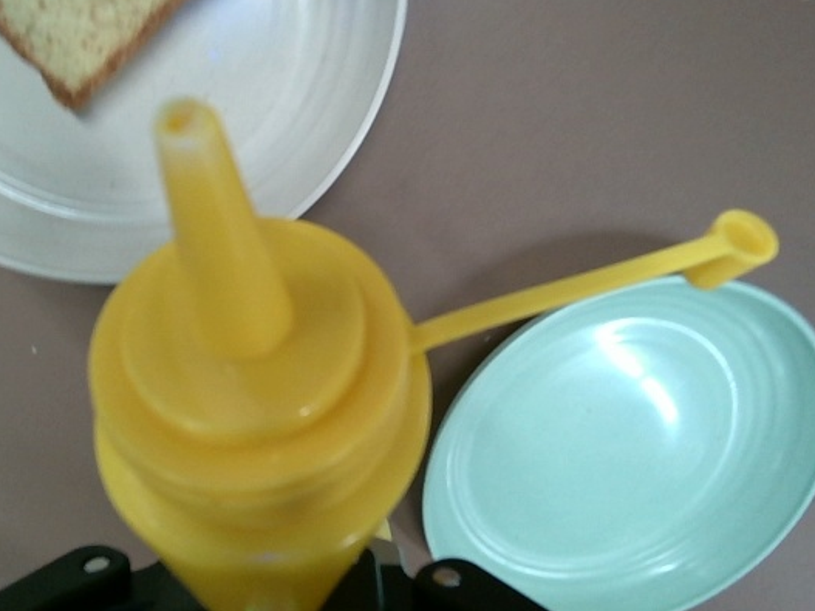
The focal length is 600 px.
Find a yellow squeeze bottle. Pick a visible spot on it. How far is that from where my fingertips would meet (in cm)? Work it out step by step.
Where the fingertips would meet: at (303, 513), depth ≈ 16.4 cm
Yellow squeeze bottle: at (262, 389), depth ≈ 8.4 cm
Forward = object depth − fingertip depth = 8.4 − 16.4 = -8.0 cm
Right of the fingertips ≈ 0.0 cm
Down from the fingertips ≈ -4.7 cm
Straight-line distance = √(forward² + right² + down²) = √((-8.0)² + 0.0² + (-4.7)²) = 9.3 cm
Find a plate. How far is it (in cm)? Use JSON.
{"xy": [636, 447], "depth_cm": 29.7}
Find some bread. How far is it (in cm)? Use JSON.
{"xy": [71, 13], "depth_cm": 18.3}
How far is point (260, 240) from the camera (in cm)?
9.2
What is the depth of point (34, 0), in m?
0.180
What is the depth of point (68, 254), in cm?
21.4
